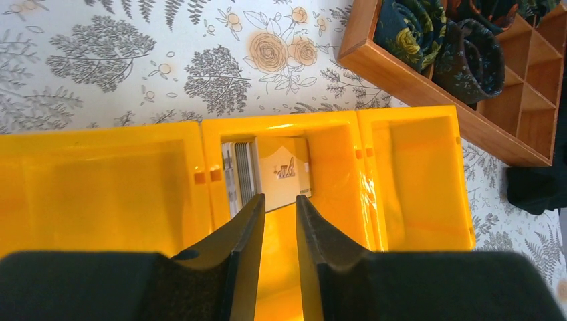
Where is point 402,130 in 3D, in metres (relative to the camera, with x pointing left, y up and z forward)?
(-0.133, 0.038, 0.326)

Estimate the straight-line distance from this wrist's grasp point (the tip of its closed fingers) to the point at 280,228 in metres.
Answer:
0.13

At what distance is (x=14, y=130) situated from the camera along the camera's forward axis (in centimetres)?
19.8

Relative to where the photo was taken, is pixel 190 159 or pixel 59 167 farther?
pixel 59 167

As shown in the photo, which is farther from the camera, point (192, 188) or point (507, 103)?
point (507, 103)

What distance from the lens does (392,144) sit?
341 mm

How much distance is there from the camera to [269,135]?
218mm

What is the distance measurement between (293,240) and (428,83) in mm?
219

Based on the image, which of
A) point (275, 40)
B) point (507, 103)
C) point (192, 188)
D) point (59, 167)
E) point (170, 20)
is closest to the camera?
point (192, 188)

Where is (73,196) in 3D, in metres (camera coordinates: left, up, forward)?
(0.154, -0.024, 0.207)

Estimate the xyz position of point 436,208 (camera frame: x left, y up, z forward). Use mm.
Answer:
(-161, -47, 302)

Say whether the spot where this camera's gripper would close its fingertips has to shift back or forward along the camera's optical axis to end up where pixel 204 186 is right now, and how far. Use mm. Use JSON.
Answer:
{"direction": "forward", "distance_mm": 26}

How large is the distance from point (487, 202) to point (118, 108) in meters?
0.48

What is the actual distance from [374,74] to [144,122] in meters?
0.24

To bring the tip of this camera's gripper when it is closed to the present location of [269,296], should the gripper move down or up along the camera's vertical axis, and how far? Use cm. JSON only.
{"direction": "down", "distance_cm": 10.5}

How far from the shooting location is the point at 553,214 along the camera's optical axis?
0.49 meters

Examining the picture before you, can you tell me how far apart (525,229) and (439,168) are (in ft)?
0.97

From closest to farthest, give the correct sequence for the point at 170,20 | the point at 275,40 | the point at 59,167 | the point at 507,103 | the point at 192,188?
the point at 192,188 < the point at 59,167 < the point at 170,20 < the point at 275,40 < the point at 507,103

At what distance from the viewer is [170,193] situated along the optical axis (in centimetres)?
23.5

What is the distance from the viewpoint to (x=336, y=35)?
321mm

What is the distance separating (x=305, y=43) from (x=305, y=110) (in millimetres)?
71

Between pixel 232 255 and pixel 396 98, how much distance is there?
33.8 cm

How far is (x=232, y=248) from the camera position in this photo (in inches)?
3.15

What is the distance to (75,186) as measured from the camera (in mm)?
208

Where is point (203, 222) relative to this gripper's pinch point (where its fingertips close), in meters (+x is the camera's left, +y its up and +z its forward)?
(0.047, -0.017, 0.024)

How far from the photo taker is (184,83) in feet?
0.81

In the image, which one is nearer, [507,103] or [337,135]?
[337,135]
